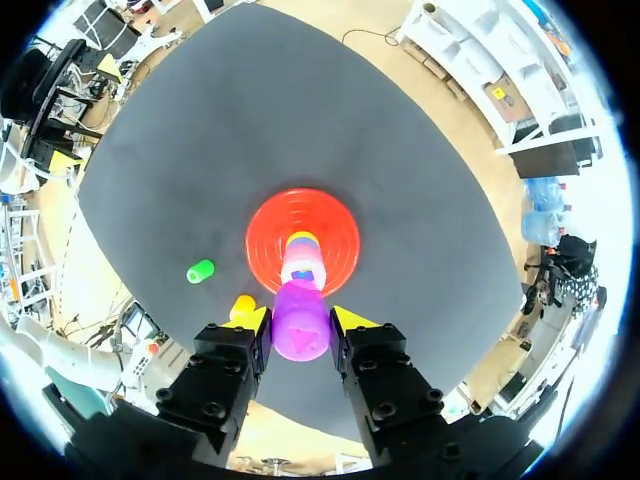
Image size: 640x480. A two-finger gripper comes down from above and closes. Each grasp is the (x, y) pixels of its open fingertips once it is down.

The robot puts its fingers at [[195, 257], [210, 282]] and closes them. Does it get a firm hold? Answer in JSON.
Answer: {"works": true}

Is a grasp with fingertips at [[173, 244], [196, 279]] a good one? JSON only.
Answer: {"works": false, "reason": "slips"}

